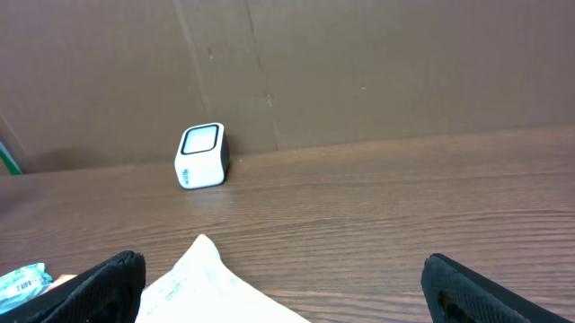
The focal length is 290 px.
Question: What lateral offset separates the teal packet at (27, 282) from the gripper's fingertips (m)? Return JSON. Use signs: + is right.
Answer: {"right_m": -0.323}

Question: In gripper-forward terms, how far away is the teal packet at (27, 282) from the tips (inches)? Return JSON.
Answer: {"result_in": 7.5}

